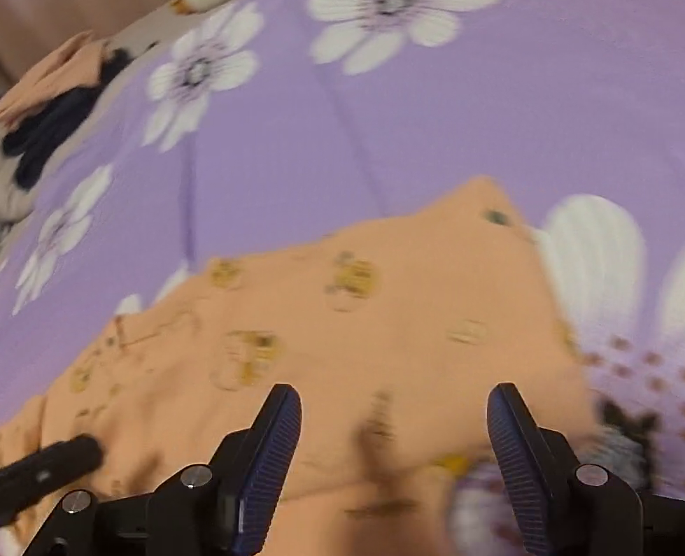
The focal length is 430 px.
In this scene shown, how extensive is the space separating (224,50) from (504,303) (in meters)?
0.54

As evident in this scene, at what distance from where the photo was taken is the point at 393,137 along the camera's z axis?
0.30 metres

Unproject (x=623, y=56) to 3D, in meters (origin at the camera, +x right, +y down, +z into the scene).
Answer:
(0.206, -0.172, 0.245)

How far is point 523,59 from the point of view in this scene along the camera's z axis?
0.955ft

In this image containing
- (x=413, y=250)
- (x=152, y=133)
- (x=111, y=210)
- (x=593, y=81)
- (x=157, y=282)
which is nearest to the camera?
(x=413, y=250)

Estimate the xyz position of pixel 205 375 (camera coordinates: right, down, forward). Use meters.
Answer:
(-0.083, 0.057, 0.244)

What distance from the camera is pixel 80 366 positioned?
321 mm

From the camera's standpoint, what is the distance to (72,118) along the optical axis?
0.67 m

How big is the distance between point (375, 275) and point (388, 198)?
2.59 inches

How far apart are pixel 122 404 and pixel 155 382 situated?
1.47 inches

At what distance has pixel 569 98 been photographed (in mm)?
245

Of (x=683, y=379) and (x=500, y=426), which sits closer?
(x=500, y=426)

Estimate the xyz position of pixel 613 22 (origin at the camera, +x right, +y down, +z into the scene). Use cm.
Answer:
(22.6, -22.7, 27.1)

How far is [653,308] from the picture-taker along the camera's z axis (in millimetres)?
150

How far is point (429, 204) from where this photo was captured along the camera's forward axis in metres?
0.23

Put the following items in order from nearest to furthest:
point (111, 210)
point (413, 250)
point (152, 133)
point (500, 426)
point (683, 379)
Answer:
point (500, 426) → point (683, 379) → point (413, 250) → point (111, 210) → point (152, 133)

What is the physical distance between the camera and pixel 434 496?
139 millimetres

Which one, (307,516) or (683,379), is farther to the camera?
(307,516)

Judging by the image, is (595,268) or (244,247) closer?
(595,268)

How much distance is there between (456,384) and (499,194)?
9.3cm

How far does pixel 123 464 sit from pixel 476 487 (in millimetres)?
210

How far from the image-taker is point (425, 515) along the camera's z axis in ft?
0.46

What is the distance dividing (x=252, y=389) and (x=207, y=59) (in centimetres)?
51.6
